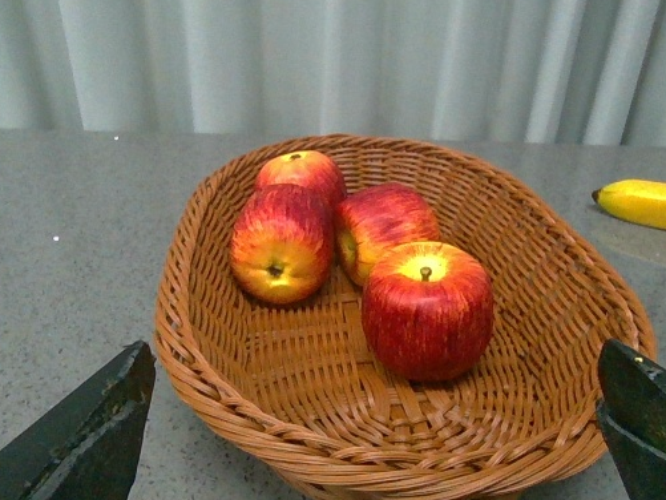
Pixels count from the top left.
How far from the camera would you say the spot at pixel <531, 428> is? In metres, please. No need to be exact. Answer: The spot at pixel <531, 428> sits about 0.25 m away.
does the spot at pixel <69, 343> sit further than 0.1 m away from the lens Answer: yes
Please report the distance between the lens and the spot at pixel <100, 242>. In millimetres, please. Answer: Close to 422 mm.
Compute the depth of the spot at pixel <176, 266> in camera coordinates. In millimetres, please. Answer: Around 274 mm.
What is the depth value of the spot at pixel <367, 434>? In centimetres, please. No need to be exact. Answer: Close to 25 cm.
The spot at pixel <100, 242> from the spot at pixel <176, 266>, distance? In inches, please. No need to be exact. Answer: About 7 in.
